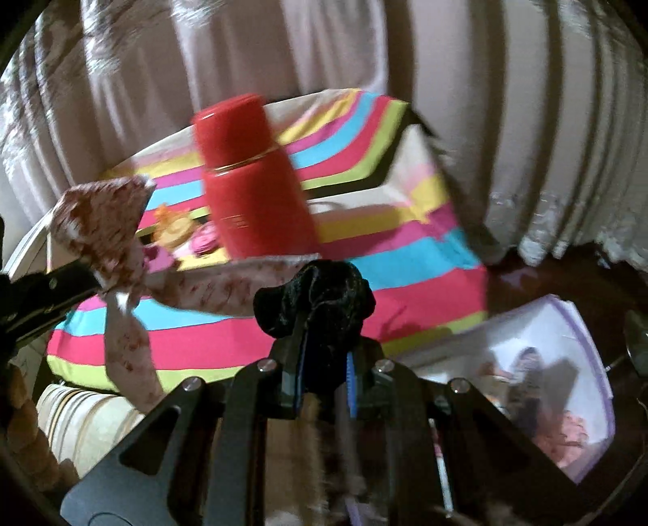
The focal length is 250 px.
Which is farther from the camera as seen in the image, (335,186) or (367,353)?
(335,186)

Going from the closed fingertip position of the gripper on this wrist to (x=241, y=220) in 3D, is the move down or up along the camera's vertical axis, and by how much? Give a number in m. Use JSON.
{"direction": "up", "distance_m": 0.071}

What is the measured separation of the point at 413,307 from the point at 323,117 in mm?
529

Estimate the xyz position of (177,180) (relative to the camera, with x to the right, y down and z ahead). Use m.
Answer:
(-0.425, -0.205, 0.598)

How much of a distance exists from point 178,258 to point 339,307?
41.3 centimetres

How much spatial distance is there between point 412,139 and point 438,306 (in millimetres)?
251

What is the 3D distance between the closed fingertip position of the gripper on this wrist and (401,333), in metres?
0.156

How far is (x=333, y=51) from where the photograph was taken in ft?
1.495

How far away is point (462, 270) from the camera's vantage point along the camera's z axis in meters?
0.293

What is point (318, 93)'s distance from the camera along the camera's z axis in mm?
557

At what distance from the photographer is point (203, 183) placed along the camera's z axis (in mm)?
251

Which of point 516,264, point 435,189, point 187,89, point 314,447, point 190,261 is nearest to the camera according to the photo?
point 314,447

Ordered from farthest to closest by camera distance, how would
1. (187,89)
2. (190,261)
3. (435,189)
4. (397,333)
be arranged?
(187,89)
(190,261)
(435,189)
(397,333)

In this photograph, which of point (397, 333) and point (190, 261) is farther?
point (190, 261)

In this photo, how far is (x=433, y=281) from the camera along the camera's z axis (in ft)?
0.958

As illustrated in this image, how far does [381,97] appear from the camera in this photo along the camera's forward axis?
413 millimetres

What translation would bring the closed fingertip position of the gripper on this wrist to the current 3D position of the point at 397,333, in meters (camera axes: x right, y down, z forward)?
(0.075, 0.052, 0.124)

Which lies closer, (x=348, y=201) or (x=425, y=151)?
(x=425, y=151)

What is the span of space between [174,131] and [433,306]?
2.423ft

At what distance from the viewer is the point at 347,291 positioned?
10.8 centimetres

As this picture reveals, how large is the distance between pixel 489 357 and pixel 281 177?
0.340 meters

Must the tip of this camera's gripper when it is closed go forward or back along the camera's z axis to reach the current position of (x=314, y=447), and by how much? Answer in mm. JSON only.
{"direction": "forward", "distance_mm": 38}

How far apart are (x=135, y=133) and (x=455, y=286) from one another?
83.1cm

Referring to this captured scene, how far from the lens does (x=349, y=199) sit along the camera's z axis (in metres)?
0.449

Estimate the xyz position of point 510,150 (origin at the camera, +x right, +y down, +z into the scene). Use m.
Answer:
(0.545, -0.302, 0.547)

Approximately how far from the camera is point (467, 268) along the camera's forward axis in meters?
0.295

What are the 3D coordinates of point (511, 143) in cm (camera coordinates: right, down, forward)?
(53.9, -32.0, 53.0)
